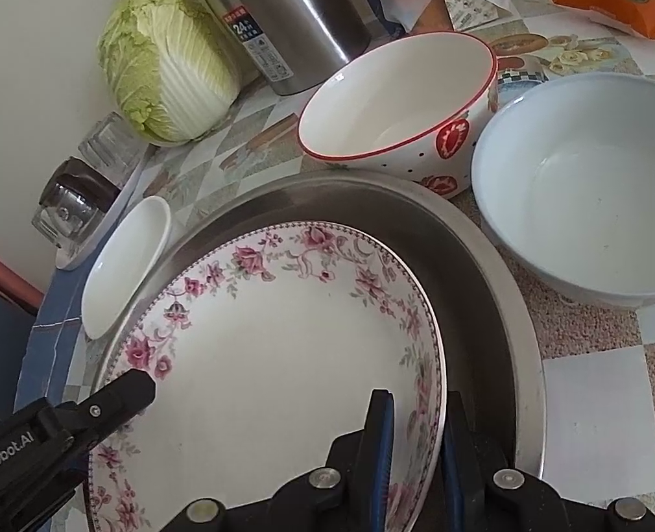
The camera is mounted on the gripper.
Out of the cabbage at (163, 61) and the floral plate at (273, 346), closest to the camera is the floral plate.
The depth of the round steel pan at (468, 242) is 128 mm.
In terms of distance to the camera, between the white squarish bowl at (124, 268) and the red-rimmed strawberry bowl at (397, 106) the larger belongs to the white squarish bowl.
